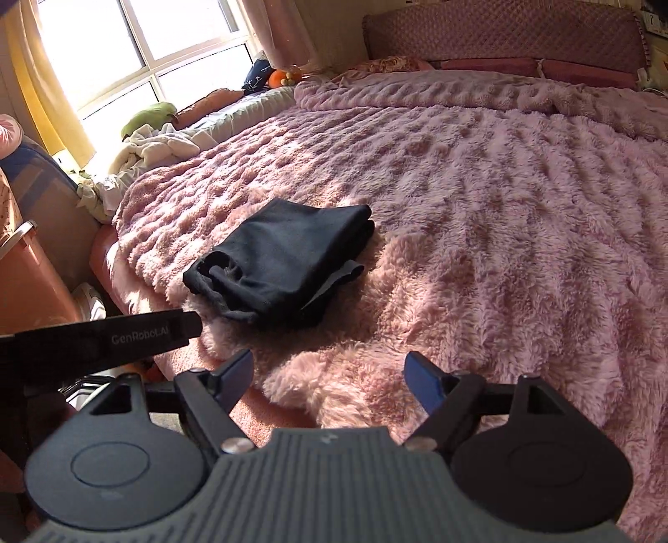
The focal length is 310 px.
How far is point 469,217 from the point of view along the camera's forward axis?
382 millimetres

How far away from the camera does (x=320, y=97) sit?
128.5 centimetres

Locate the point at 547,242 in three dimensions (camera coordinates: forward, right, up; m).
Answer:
(0.300, 0.249, 0.045)

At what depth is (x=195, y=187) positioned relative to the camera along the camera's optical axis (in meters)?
0.85

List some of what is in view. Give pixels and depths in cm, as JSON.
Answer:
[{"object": "pants", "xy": [284, 267], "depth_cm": 41.7}, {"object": "blanket", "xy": [501, 209], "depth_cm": 37.4}]

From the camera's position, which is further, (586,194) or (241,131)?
(241,131)

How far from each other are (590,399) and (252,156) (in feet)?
3.19

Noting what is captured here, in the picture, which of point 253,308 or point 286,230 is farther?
point 286,230

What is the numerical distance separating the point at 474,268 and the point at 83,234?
1350 millimetres

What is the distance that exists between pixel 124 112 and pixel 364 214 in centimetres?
212.4

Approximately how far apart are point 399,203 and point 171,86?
2191mm

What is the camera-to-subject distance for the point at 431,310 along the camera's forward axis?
12.48 inches

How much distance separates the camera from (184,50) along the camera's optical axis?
165.9 centimetres

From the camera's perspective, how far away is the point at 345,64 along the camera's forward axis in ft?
5.94

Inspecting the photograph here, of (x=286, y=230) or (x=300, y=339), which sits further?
(x=286, y=230)

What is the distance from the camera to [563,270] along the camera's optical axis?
0.26 m

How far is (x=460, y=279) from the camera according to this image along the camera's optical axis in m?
0.33

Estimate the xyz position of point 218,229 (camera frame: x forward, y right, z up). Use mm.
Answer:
(614, -237, 107)
